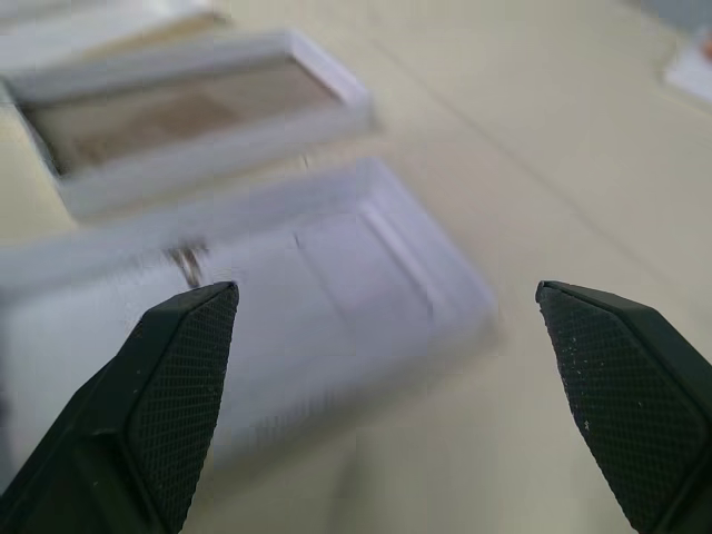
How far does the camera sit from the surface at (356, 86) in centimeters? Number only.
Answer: 30.7
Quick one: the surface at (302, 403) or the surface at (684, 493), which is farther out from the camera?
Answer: surface at (302, 403)
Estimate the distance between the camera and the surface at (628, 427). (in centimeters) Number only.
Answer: 7.0
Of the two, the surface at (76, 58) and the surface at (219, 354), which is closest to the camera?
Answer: surface at (219, 354)
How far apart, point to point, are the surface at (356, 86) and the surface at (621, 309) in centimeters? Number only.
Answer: 27.1
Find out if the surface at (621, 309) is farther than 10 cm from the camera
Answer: no
